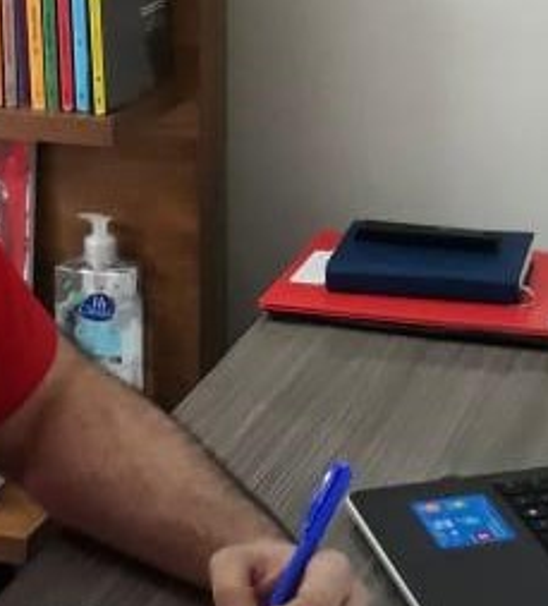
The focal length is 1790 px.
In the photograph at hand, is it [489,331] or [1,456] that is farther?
[489,331]

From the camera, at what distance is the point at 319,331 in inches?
66.5

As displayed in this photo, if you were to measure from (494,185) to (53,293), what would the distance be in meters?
0.52

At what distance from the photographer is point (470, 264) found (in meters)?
1.74

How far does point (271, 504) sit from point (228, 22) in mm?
844

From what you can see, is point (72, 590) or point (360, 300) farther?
point (360, 300)

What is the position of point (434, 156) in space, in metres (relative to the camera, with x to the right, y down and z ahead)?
(0.18, -0.16, 2.03)

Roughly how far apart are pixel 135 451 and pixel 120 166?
28.9 inches

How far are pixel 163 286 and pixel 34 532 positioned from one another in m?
0.36

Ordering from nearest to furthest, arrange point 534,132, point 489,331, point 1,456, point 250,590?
point 250,590, point 1,456, point 489,331, point 534,132

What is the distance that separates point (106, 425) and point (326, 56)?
77cm

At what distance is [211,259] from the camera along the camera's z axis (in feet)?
6.71

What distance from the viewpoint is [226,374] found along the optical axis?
1.59 metres

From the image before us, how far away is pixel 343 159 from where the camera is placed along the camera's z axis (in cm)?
206

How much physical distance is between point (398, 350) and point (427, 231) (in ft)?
0.70

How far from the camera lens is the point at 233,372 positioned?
160cm

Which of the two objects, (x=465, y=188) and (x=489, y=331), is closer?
(x=489, y=331)

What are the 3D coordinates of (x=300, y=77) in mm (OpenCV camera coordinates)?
(30, -255, 2049)

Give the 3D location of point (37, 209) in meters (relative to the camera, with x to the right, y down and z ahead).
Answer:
(-0.27, -0.11, 2.07)

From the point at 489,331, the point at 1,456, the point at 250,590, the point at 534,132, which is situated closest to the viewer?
the point at 250,590

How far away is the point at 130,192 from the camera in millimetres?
2025

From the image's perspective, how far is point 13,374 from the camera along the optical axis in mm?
1403

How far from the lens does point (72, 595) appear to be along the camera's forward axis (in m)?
1.22
